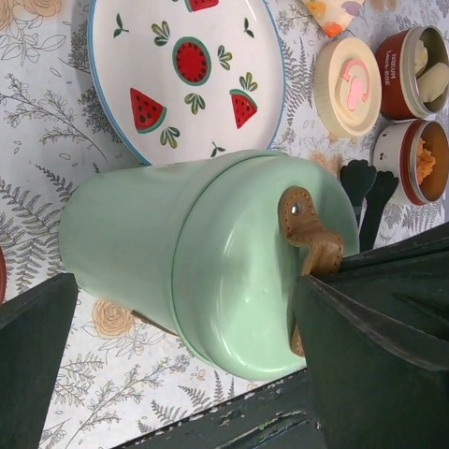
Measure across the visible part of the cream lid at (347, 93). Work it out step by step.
Actual size ≈ 11.0 cm
Endpoints: (340, 40), (354, 136)
Apparent size = √((354 − 340)² + (136 − 40)²) = 97 px
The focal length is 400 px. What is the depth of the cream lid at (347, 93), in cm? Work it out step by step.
Distance from the camera = focal length × actual size ÷ apparent size = 400 × 11.0 ÷ 97 = 45.4 cm
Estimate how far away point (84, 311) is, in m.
0.309
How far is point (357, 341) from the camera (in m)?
0.093
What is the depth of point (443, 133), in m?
0.542
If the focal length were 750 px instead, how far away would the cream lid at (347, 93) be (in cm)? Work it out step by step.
Distance from the camera = focal length × actual size ÷ apparent size = 750 × 11.0 ÷ 97 = 85.1 cm
